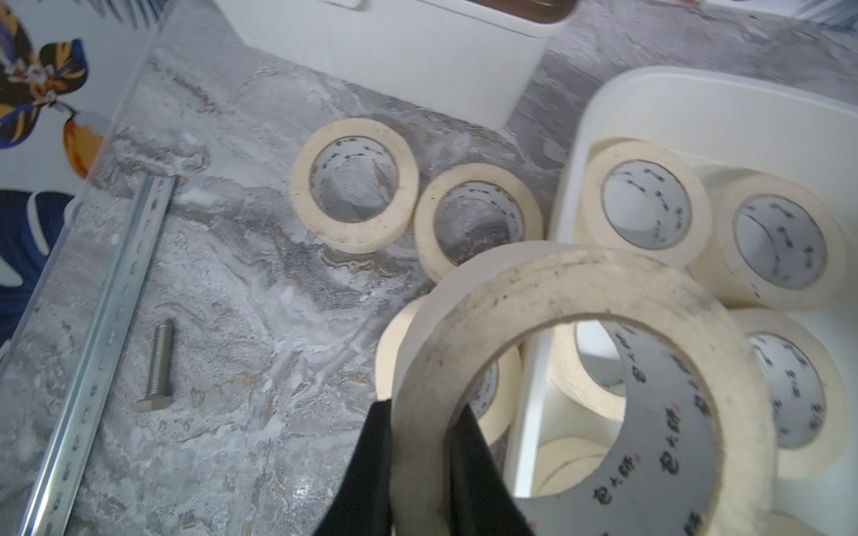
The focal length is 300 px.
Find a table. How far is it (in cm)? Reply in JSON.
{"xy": [241, 287], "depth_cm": 28.3}
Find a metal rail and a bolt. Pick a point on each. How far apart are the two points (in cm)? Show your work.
Metal rail: pixel (107, 324), depth: about 26.8 cm
Bolt: pixel (160, 366), depth: about 25.5 cm
Difference across the image: about 6.6 cm
Depth difference = 26.8 - 25.5 = 1.3 cm
Distance = sqrt(difference across the image^2 + depth difference^2) = sqrt(6.6^2 + 1.3^2) = 6.7 cm
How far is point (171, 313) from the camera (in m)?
0.276
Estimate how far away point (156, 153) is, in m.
0.312
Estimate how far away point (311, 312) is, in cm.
27.9
